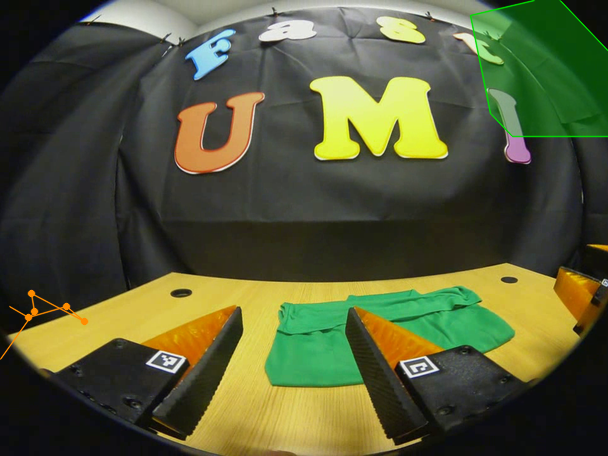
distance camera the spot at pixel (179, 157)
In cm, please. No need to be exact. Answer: about 45 cm
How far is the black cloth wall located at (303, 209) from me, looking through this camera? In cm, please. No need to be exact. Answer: about 43 cm
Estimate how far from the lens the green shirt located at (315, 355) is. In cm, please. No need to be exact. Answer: about 21 cm
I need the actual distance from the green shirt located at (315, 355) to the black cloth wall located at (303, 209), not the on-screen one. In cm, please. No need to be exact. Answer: about 32 cm
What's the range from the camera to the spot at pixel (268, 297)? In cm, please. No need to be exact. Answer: about 40 cm
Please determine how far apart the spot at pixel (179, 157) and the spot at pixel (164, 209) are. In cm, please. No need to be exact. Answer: about 17 cm
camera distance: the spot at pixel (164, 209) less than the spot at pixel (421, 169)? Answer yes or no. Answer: no
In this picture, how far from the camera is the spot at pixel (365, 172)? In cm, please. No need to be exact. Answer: about 42 cm
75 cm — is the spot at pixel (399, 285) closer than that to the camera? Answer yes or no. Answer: yes
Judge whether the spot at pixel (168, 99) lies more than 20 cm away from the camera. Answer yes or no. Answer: yes
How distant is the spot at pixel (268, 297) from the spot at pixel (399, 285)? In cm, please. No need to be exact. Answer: about 30 cm
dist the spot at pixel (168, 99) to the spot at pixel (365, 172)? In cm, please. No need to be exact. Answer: about 71 cm
